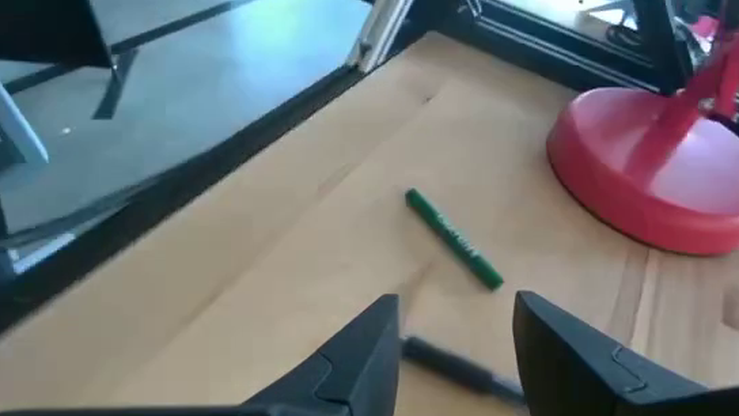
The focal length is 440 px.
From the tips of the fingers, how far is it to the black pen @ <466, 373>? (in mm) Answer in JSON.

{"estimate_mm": 83}

